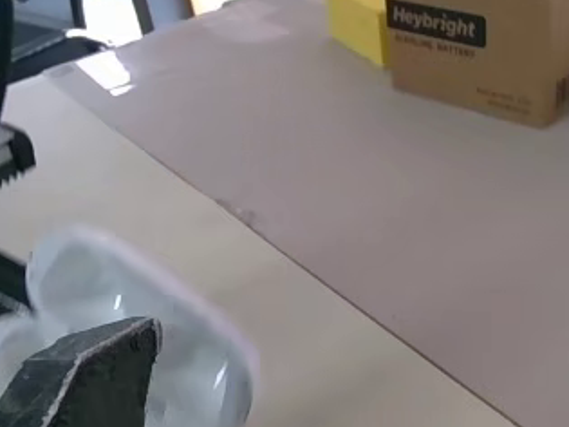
does the spot at pixel (427, 328) sit further than 30 inches away from the lens
Answer in JSON. Answer: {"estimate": false}
Depth to the spot at pixel (107, 393), please. Use inches. Roughly is fine. Answer in JSON. Answer: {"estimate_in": 3}
For this image, is the camera closer to the spot at pixel (412, 344) or not, when compared with the spot at pixel (37, 375)? Answer in JSON. Answer: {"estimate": false}
Give the depth of the spot at pixel (27, 426) relative to the camera. Use inches. Roughly is fine. Answer in JSON. Answer: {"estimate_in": 3}
How far does the camera sit from the spot at pixel (522, 53), in inches? Roughly is fine. Answer in JSON. Answer: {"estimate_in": 17}
